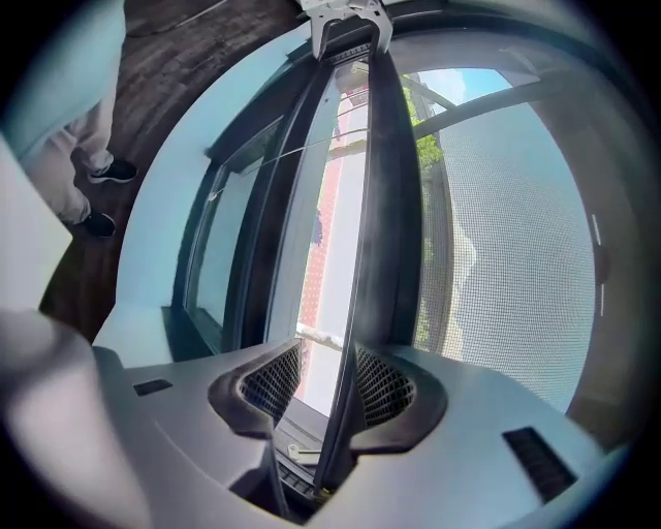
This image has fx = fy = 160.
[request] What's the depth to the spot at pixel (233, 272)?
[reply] 188 millimetres
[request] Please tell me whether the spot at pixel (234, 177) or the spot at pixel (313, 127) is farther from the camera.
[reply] the spot at pixel (234, 177)
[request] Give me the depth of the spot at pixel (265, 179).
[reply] 189 millimetres
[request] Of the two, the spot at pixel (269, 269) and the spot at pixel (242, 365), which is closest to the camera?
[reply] the spot at pixel (242, 365)
